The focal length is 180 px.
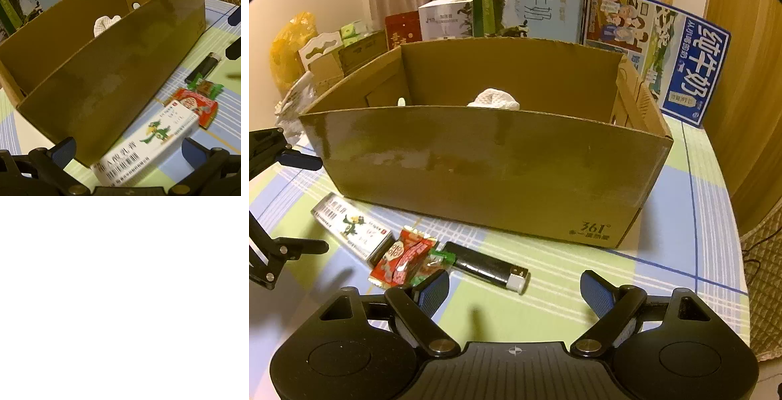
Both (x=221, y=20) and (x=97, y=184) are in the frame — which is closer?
(x=97, y=184)

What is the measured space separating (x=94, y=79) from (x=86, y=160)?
0.310 ft

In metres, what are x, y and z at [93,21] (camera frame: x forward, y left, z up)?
(0.371, 0.062, 0.172)

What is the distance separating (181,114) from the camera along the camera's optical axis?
191mm

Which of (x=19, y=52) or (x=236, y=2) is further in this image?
(x=236, y=2)

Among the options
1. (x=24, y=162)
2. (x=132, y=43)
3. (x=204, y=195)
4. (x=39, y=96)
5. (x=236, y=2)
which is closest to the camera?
(x=204, y=195)

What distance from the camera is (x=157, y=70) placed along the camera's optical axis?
0.225m

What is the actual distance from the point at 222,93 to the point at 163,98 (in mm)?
87

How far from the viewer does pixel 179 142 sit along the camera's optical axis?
182 millimetres

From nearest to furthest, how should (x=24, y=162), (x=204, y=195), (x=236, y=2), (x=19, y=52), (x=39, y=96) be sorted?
(x=204, y=195) → (x=24, y=162) → (x=39, y=96) → (x=19, y=52) → (x=236, y=2)

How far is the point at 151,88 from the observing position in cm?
23.2

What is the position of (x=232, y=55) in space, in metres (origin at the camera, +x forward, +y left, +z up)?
(0.184, -0.139, 0.053)

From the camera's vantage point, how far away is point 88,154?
0.184 meters

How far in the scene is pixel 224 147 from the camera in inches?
6.74

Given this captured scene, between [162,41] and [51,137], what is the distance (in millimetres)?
165

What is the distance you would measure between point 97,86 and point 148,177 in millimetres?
113

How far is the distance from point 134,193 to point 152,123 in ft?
0.450

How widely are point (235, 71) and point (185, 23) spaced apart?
10.8 centimetres

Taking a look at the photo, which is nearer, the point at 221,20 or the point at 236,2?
the point at 221,20

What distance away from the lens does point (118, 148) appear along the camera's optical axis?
186 millimetres

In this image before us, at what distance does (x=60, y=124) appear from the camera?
14.1 centimetres

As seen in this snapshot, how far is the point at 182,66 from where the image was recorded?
0.898 ft

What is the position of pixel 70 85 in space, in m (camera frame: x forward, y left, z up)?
(0.136, 0.039, 0.010)
